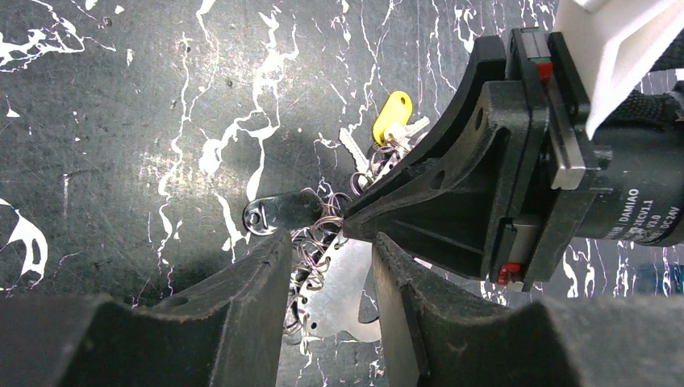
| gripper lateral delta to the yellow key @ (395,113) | right 4.7 centimeters |
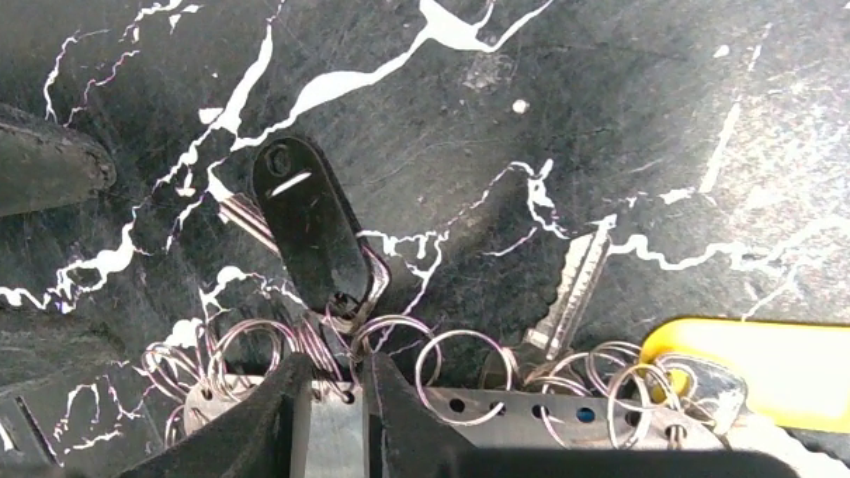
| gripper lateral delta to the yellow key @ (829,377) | right 10.1 centimeters |
